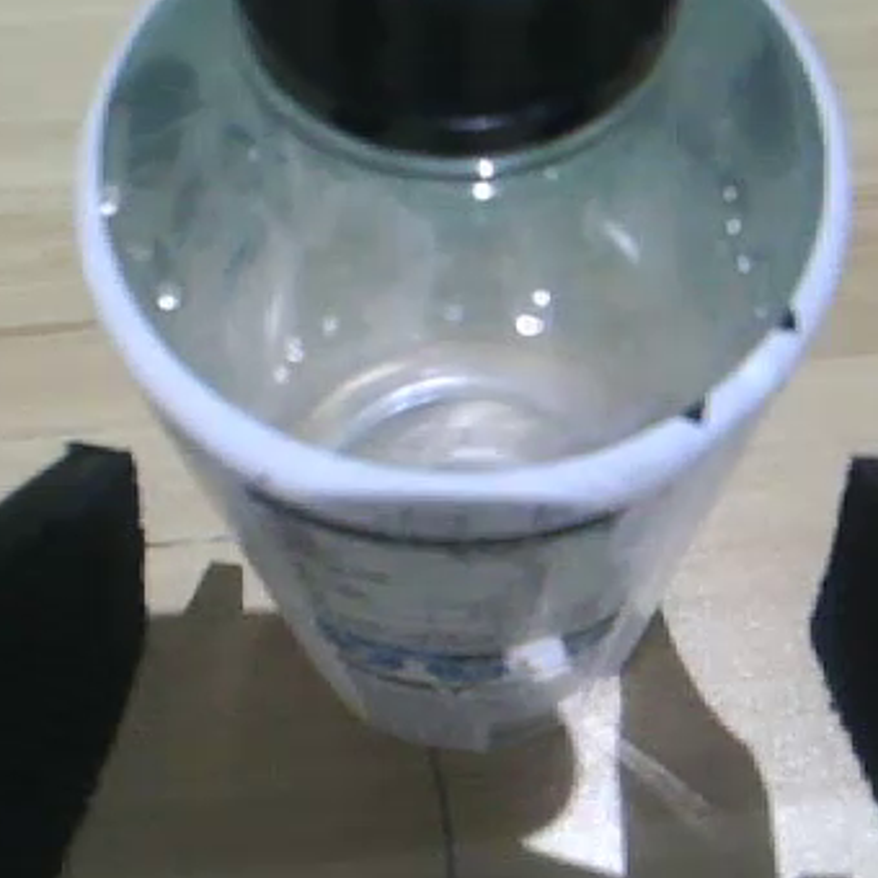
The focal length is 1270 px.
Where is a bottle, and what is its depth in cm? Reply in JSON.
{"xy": [463, 205], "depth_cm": 8.6}
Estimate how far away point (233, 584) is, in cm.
24.0
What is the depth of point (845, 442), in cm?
25.4
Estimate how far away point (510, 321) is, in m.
0.095
